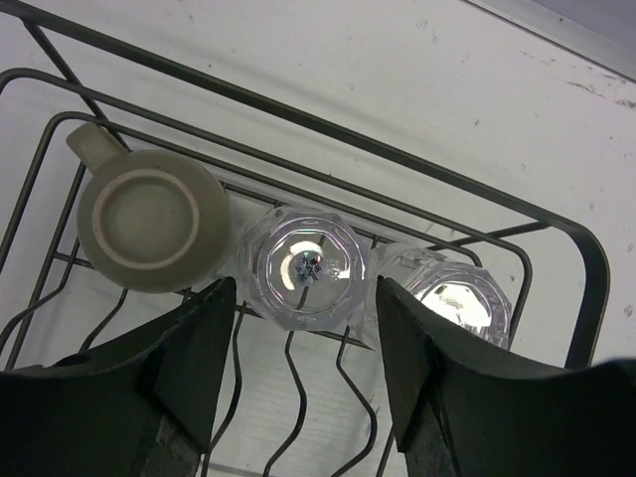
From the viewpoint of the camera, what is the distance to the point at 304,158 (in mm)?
238

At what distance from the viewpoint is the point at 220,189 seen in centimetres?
17.0

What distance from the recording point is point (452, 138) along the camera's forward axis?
0.830 ft

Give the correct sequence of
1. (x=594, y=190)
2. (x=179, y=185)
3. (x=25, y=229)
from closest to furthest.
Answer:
(x=179, y=185), (x=25, y=229), (x=594, y=190)

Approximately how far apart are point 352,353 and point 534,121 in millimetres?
199

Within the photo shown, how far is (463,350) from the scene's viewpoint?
0.078 m

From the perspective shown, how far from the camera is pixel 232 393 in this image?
0.757 feet

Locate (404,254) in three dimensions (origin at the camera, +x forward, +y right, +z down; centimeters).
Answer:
(17.9, 3.7, 0.6)

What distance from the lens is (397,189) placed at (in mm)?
246

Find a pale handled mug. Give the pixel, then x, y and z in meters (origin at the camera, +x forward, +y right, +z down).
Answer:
(149,219), at (0.149, -0.068, -0.009)

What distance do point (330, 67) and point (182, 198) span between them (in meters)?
0.140

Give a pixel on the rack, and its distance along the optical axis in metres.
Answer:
[397,159], 0.134 metres

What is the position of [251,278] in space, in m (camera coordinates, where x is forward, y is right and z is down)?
(0.146, -0.027, 0.014)

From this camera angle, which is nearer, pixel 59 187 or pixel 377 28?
pixel 59 187

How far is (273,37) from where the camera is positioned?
234 mm

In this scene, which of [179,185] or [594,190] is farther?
[594,190]

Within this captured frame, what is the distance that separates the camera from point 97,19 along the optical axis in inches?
8.61

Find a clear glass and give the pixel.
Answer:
(305, 266)

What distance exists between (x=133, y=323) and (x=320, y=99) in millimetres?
173

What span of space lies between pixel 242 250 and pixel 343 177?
107mm
